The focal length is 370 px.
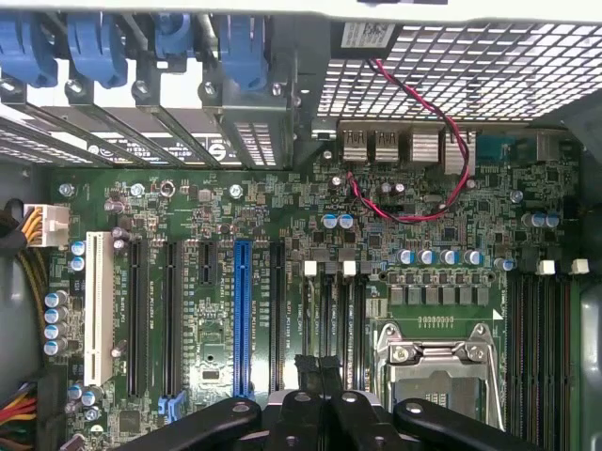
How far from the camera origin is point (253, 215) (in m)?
0.222

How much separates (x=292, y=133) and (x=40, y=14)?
0.087 meters

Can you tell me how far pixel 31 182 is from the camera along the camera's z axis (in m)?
0.212

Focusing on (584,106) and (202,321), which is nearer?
(584,106)

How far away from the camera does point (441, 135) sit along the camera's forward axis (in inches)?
7.82

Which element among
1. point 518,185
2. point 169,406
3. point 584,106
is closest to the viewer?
point 584,106

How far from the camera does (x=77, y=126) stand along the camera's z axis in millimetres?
139

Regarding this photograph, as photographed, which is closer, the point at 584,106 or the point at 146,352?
the point at 584,106

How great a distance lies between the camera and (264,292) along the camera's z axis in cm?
22.1

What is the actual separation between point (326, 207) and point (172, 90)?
0.410 ft

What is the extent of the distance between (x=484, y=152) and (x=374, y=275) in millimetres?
98

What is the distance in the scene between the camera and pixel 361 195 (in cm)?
22.3

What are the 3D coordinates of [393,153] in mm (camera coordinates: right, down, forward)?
(52, -43, 208)

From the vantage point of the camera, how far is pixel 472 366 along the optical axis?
217 mm

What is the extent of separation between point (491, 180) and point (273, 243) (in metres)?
0.139

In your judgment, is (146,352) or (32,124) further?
(146,352)

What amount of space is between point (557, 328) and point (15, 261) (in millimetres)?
316

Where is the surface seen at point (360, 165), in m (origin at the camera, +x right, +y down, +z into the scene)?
(0.036, -0.038, 0.222)

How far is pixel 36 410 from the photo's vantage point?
0.195 metres

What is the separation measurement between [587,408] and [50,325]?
324 mm

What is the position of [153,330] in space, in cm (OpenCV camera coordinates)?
(-8.7, 6.0, 21.9)

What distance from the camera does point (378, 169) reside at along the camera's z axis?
0.732 feet

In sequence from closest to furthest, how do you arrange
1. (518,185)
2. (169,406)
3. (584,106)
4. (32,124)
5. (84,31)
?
(84,31) < (32,124) < (584,106) < (169,406) < (518,185)
